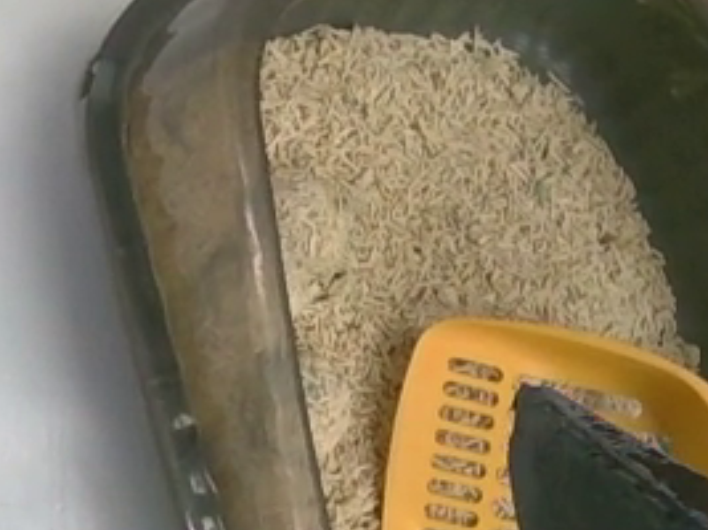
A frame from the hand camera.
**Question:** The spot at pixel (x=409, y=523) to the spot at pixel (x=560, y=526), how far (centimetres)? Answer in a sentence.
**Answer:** The vector from the spot at pixel (x=409, y=523) to the spot at pixel (x=560, y=526) has a length of 23 centimetres.

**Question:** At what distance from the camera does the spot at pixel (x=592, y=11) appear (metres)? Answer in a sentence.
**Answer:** The spot at pixel (x=592, y=11) has a depth from the camera of 0.42 metres.

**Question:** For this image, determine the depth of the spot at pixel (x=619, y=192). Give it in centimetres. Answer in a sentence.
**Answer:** The spot at pixel (x=619, y=192) is at a depth of 44 centimetres.

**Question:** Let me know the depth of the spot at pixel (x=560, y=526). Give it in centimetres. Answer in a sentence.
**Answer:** Looking through the camera, the spot at pixel (x=560, y=526) is about 13 centimetres away.

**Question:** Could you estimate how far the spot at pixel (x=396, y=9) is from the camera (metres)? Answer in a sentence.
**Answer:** From where the picture was taken, the spot at pixel (x=396, y=9) is about 0.40 metres away.

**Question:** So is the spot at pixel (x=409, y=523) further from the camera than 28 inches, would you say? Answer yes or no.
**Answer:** No.

